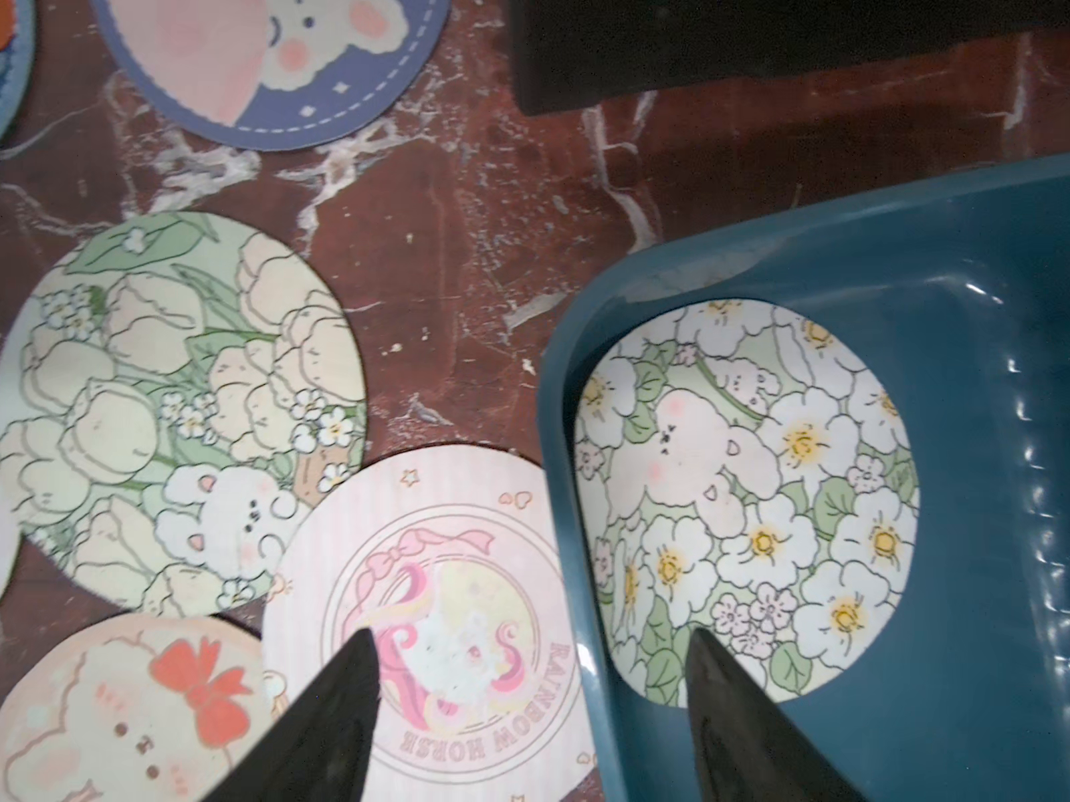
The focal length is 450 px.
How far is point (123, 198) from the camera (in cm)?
22.1
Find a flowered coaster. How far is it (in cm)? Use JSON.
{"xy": [747, 482], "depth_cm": 20.9}
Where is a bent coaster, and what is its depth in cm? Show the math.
Location: (181, 396)
Edges: (58, 564), (290, 251)
Apparent size = sqrt((290 - 58)^2 + (564 - 251)^2) = 390 px
True size: about 18.3 cm
Depth = focal length * true size / apparent size = 450 * 18.3 / 390 = 21.1 cm
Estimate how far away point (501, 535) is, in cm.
22.1
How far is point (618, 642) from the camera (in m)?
0.186
